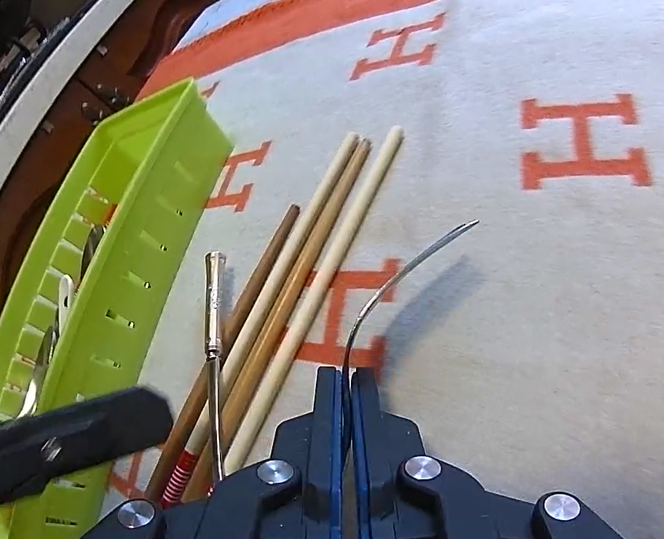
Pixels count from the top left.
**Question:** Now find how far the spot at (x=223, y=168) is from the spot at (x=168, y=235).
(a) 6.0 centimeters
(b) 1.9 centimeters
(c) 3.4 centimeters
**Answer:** (a) 6.0 centimeters

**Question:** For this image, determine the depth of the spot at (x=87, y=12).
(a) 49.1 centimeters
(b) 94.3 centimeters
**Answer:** (a) 49.1 centimeters

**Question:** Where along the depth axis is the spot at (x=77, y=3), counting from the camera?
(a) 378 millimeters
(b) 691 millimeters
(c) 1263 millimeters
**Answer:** (b) 691 millimeters

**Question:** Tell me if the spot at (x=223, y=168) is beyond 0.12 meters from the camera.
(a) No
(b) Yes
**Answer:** (b) Yes

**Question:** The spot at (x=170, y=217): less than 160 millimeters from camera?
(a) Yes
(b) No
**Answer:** (b) No

